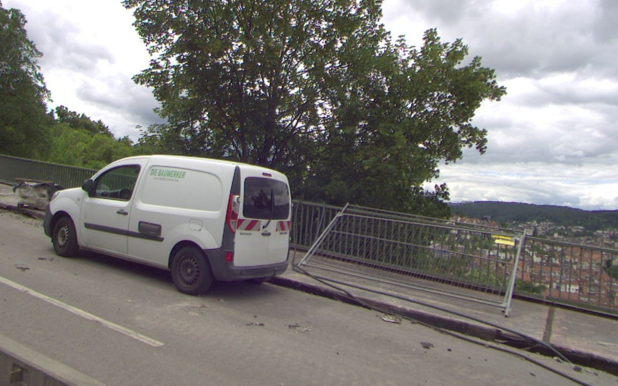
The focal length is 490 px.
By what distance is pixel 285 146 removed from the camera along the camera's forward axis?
15523mm

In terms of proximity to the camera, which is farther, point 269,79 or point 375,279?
point 269,79

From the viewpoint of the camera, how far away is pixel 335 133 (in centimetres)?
1508

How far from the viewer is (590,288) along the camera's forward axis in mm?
8376

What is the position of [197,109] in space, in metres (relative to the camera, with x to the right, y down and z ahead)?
(-3.53, -2.53, 15.28)

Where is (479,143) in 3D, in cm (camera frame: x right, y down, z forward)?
(474, -136, 1423)

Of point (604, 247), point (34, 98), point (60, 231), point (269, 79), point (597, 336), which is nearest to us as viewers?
point (597, 336)

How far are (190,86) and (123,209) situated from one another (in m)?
7.06

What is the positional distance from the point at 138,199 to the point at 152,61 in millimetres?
7109

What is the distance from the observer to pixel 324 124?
622 inches

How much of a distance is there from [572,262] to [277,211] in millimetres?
5110

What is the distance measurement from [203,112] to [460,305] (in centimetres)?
1152

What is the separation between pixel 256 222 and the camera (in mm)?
6567

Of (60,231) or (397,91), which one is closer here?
(60,231)

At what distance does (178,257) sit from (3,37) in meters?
39.4

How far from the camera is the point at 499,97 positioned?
11845mm

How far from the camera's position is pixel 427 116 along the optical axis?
1231 centimetres

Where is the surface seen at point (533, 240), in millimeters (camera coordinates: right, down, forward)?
(3851, 794, 8897)

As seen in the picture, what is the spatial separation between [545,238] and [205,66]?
9.14 metres

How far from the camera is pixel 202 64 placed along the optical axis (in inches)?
457

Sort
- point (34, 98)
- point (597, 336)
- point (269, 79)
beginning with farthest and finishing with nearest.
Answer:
1. point (34, 98)
2. point (269, 79)
3. point (597, 336)

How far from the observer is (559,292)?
8.66m

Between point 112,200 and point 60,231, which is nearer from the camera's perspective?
point 112,200
